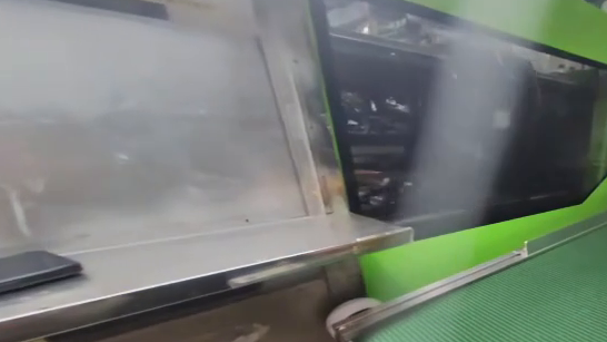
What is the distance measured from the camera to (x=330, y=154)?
0.551m

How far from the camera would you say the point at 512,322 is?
1.189 feet

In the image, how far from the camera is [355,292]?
1.930ft

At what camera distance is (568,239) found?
529mm

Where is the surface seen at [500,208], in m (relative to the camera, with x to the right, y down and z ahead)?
(0.542, 0.118, 1.032)

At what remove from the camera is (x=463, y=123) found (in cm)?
103.8

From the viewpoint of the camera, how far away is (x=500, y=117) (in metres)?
0.970

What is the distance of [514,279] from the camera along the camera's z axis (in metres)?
0.460

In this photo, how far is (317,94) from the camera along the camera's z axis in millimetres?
537

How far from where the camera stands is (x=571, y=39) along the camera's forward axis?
748 mm
